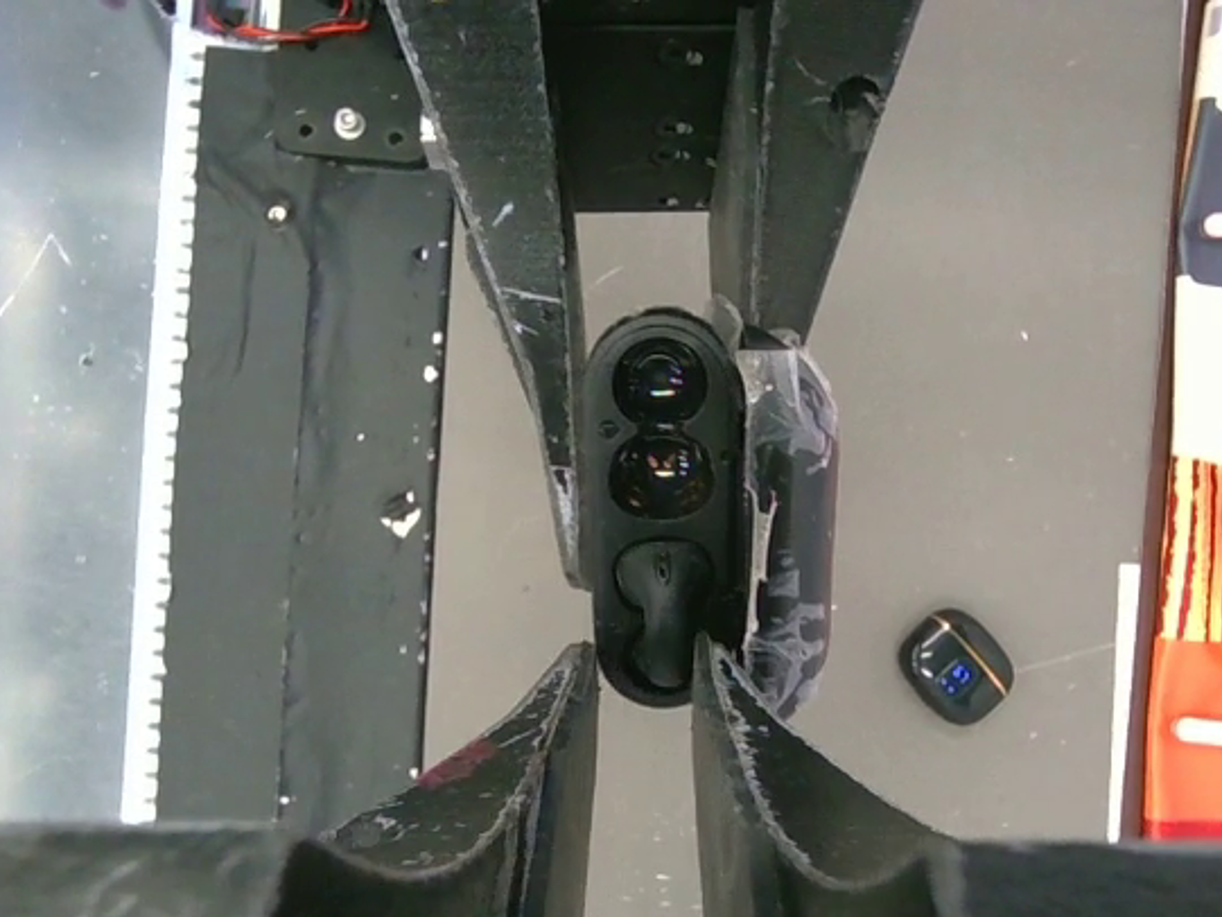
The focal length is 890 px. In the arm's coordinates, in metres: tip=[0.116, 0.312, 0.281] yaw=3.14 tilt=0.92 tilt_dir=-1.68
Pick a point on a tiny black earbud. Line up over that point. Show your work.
Tiny black earbud: pixel (665, 597)
Where the gripper would land: (646, 669)
Gap right in the picture ~ 0.003 m
Gap up in the picture ~ 0.012 m
Picture right, in the arm's axes = (cos(yaw), sin(yaw)) = (cos(3.14), sin(3.14)) = (-1.000, 0.002)
Picture up, in the arm's axes = (-sin(yaw), cos(yaw)) = (-0.002, -1.000)
Move = gap right * picture right + gap up * picture up = 0.003 * (-1.000, 0.002) + 0.012 * (-0.002, -1.000) = (-0.003, -0.012) m
Target = tip + move = (0.116, 0.312) + (-0.003, -0.012) = (0.113, 0.300) m
Distance to move = sqrt((-0.003)**2 + (-0.012)**2) = 0.012 m
Lined up already (within 0.02 m)? 0.012 < 0.02, so yes
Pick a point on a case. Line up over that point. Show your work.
Case: pixel (626, 339)
Where the gripper would land: (646, 669)
Gap right in the picture ~ -0.005 m
Gap up in the picture ~ 0.051 m
Picture right, in the arm's axes = (cos(yaw), sin(yaw)) = (cos(3.14), sin(3.14)) = (-1.000, 0.002)
Picture up, in the arm's axes = (-sin(yaw), cos(yaw)) = (-0.002, -1.000)
Move = gap right * picture right + gap up * picture up = -0.005 * (-1.000, 0.002) + 0.051 * (-0.002, -1.000) = (0.005, -0.051) m
Target = tip + move = (0.116, 0.312) + (0.005, -0.051) = (0.121, 0.261) m
Distance to move = sqrt(0.005**2 + (-0.051)**2) = 0.051 m
Lined up already (within 0.02 m)? 0.051 >= 0.02, so no
